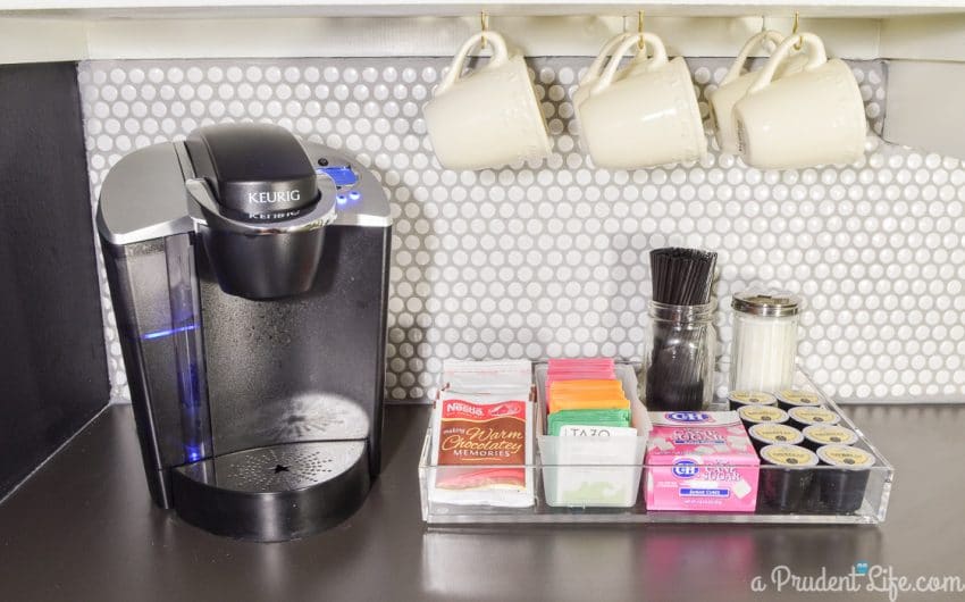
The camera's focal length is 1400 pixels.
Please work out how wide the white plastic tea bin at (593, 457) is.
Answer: around 9.2 cm
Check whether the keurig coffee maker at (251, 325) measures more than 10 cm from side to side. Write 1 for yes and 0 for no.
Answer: 1
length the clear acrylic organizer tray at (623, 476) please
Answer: around 39.3 cm
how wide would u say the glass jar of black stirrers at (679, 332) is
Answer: around 6.1 cm
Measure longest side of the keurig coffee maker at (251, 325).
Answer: around 33.6 cm
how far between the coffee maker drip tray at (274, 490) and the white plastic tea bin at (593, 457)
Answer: around 26.2 cm
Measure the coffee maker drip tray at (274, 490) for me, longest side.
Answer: around 16.0 cm
